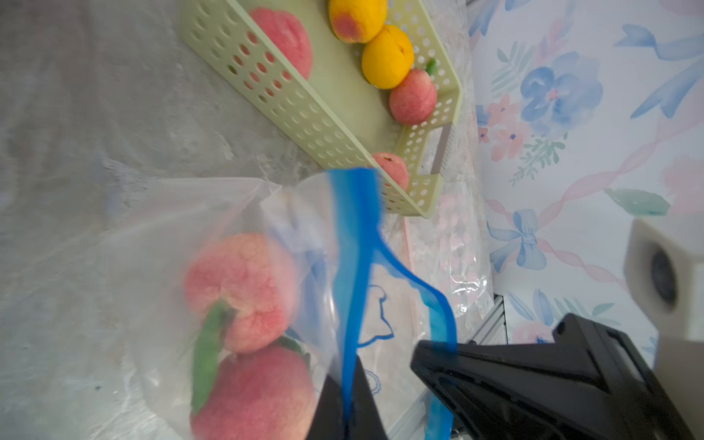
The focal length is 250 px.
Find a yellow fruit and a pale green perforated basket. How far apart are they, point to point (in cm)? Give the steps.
Yellow fruit: pixel (387, 55), depth ~ 29.8 cm
Pale green perforated basket: pixel (345, 107), depth ~ 31.4 cm
Gap in the image plane ~ 7.2 cm
Depth gap = 31.4 - 29.8 = 1.6 cm
Total distance = sqrt(gap in the image plane**2 + depth gap**2) = sqrt(7.2**2 + 1.6**2) = 7.4 cm
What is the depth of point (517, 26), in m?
0.55
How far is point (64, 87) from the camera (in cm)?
15.7
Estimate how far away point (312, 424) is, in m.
0.06
